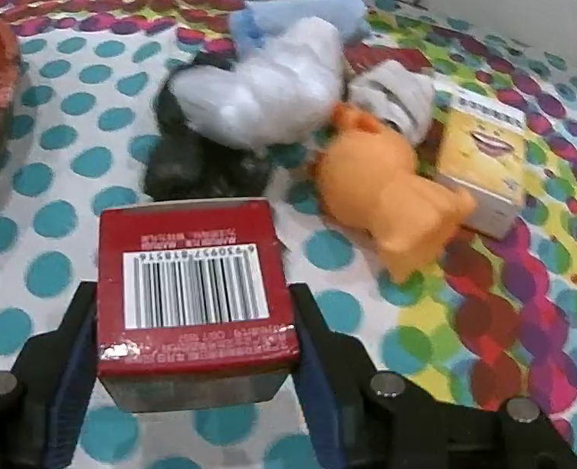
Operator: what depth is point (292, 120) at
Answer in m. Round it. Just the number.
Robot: 0.21
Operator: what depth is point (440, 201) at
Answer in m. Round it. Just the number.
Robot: 0.19
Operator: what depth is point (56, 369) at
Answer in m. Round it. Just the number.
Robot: 0.08
